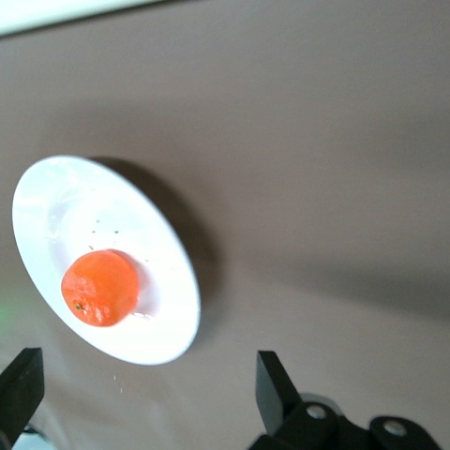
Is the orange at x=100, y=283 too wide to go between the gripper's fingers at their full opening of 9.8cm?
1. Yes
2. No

2.

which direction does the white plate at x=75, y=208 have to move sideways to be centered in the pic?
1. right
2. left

1.

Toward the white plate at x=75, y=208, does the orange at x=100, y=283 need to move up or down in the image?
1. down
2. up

2.

